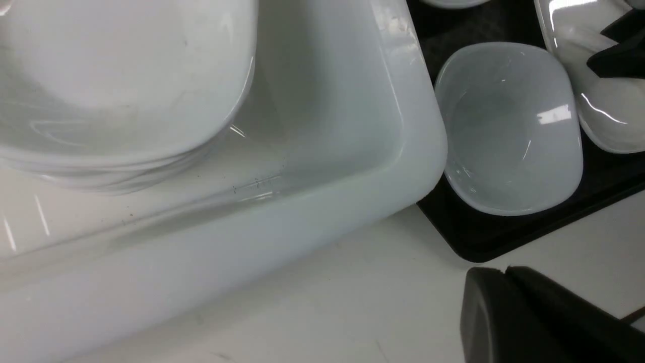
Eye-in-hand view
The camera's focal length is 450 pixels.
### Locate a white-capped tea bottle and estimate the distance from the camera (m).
I can't answer that: there isn't a white-capped tea bottle in the photo.

